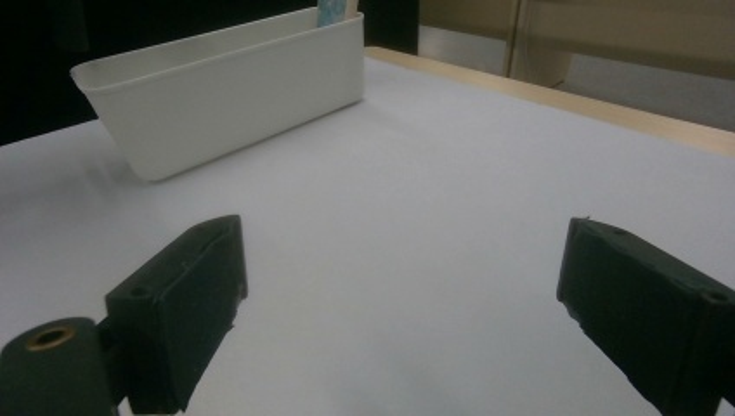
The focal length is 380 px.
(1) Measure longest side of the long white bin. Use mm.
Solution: 257
